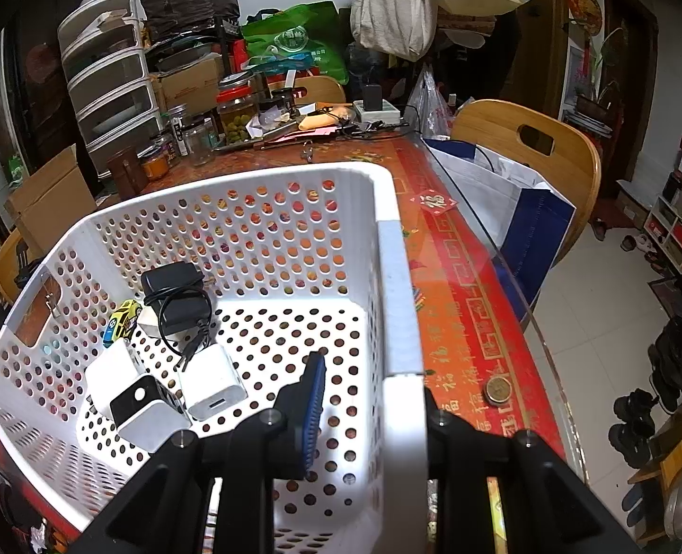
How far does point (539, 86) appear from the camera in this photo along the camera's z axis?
1.275 metres

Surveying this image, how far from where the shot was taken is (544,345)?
20.1 centimetres

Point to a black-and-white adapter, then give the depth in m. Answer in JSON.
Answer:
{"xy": [143, 410], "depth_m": 0.138}

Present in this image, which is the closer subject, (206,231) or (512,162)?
(206,231)

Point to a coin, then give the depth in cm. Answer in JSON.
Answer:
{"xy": [498, 391], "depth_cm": 17.9}

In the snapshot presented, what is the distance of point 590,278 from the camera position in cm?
119.2

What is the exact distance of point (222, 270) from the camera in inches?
9.63

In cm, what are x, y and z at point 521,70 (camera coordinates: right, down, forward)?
(120.6, -142.6, 131.2)

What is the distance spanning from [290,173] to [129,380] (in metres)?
0.201

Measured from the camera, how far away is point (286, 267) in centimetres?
23.2

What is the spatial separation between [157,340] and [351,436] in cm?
19.7

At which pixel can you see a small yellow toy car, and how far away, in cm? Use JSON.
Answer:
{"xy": [121, 320], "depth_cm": 23.4}

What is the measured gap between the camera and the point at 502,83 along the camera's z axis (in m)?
0.791

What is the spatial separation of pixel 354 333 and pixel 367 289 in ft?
0.120

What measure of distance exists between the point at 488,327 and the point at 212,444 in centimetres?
22.5

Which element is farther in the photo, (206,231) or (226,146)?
(226,146)

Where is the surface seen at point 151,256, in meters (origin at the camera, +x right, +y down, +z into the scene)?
(-0.181, -0.021, 0.236)

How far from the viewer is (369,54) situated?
91.7cm

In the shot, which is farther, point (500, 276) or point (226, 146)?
point (226, 146)

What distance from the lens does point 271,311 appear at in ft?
0.803
